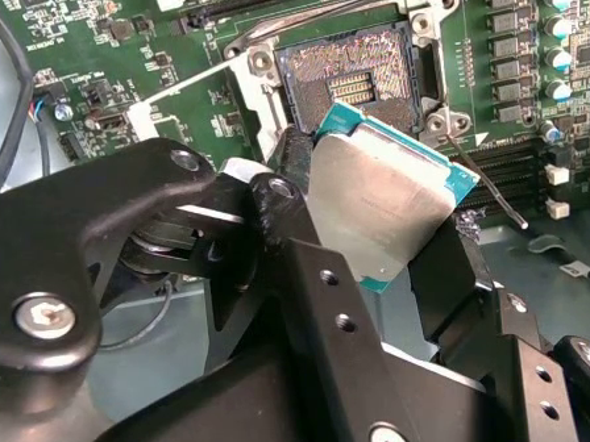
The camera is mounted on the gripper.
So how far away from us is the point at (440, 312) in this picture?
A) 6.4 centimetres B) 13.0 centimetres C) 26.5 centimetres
B) 13.0 centimetres
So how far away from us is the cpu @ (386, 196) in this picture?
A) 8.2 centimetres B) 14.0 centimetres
B) 14.0 centimetres
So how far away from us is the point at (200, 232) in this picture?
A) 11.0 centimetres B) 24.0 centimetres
A) 11.0 centimetres
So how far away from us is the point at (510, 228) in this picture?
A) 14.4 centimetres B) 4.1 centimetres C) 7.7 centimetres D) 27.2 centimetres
D) 27.2 centimetres
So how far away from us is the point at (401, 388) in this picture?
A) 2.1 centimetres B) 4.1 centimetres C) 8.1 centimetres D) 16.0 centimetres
C) 8.1 centimetres
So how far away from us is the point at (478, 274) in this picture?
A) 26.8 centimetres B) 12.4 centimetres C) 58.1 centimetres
B) 12.4 centimetres
